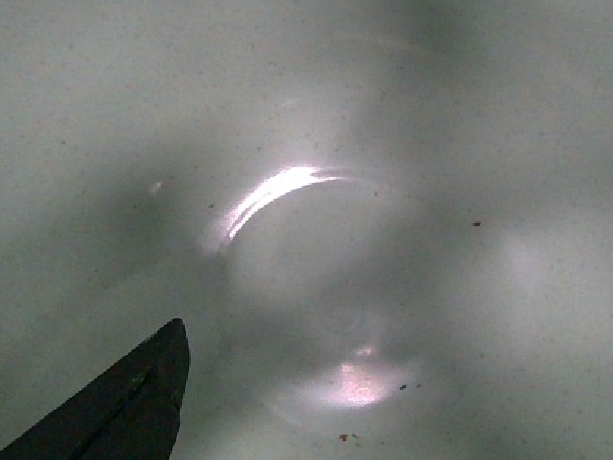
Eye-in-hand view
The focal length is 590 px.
How far ahead, along the approach direction, is the round pale green matte bowl located at (484, 213) from the gripper fingers? Use a full sentence.
Answer: Along the gripper's pointing direction, the round pale green matte bowl located at (484, 213) lies ahead of the fingertips by 24 mm.
Where do I need to move, side to side and up and down, to be pointing at the round pale green matte bowl located at (484, 213)? Use a full sentence.
Answer: Aiming the tool tip at the round pale green matte bowl located at (484, 213) without moving forward requires 15 mm to the right and 10 mm up.
